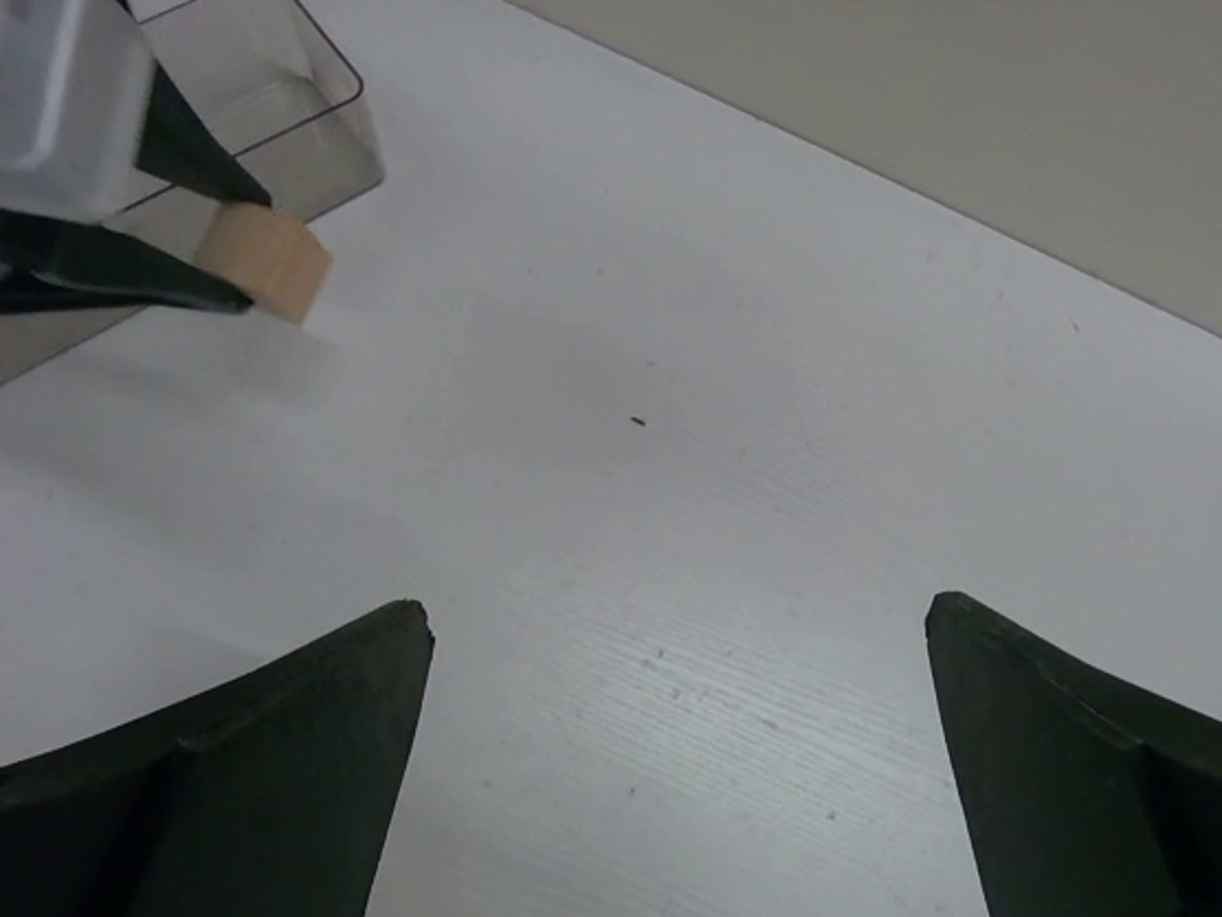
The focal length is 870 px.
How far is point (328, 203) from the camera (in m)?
0.414
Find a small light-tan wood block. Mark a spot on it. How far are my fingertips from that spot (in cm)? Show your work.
Where the fingertips would meet: at (677, 615), depth ~ 14.9 cm
Small light-tan wood block: at (260, 249), depth ~ 29.9 cm
Forward = object depth - fingertip depth = 29.9 - 14.9 = 15.0 cm
Right of the fingertips ~ -15.0 cm
Down from the fingertips ~ -10.7 cm
Total distance = sqrt(forward**2 + right**2 + down**2) = sqrt(15.0**2 + (-15.0)**2 + (-10.7)**2) = 23.8 cm
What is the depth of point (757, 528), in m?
0.408
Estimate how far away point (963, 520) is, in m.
0.426
